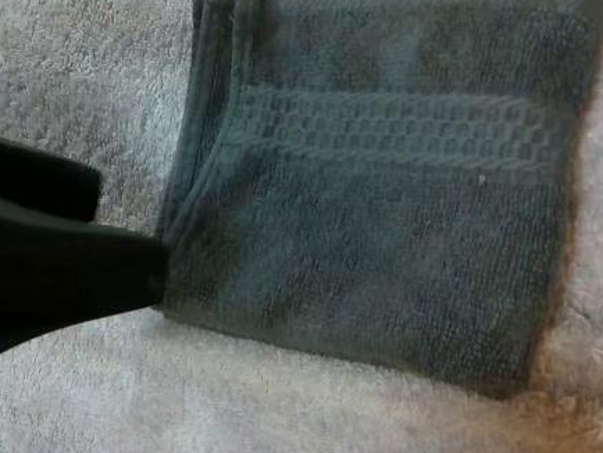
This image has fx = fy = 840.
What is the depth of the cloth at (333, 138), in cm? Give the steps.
Physical span ≈ 15.1 cm
Endpoints: (186, 110), (567, 184)
Span in the image = √((567 − 186)² + (184 − 110)²) = 388 px
Depth = focal length × physical span / span in the image = 840 × 15.1 / 388 = 32.7 cm
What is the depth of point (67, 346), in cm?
38.1
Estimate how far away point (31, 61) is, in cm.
39.6
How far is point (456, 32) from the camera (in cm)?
31.0
